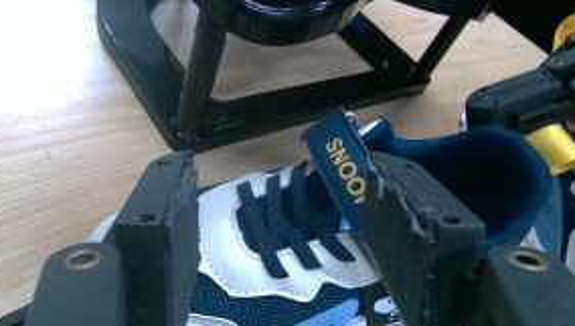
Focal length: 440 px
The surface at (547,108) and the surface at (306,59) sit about 22 cm from each other.
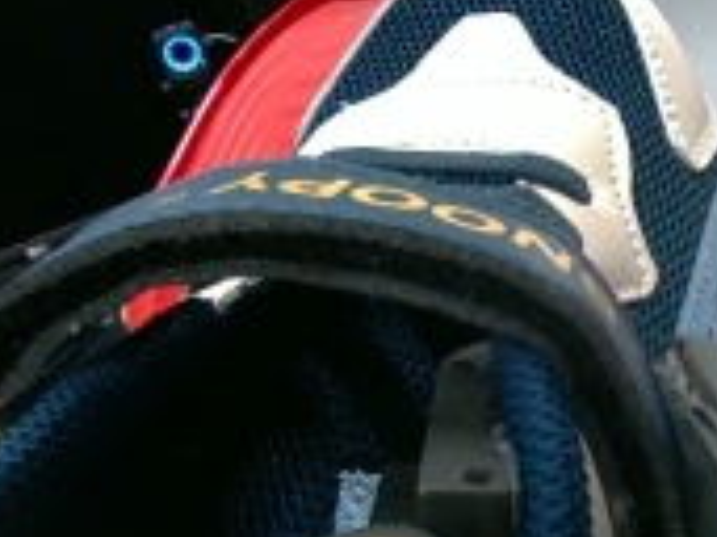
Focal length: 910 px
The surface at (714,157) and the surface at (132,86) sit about 144 cm from each other.
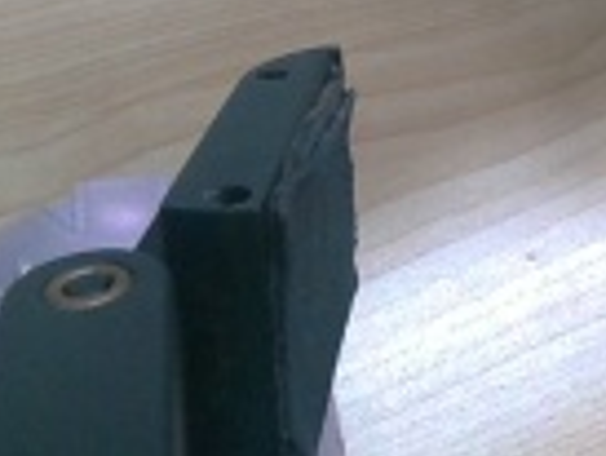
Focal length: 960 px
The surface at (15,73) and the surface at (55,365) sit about 17 cm from each other.
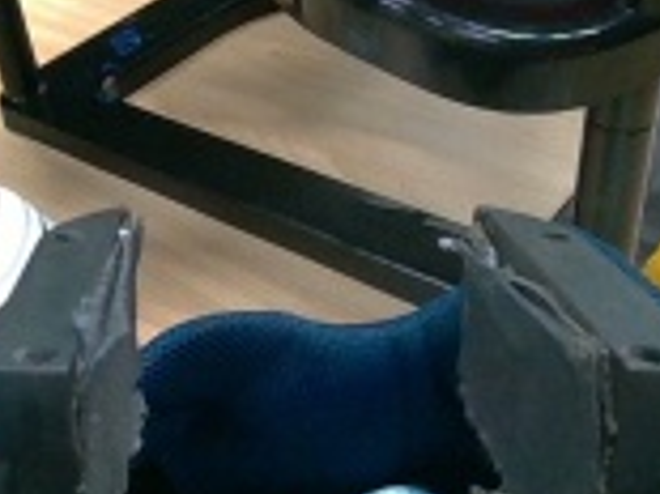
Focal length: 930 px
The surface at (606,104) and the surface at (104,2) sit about 33 cm from each other.
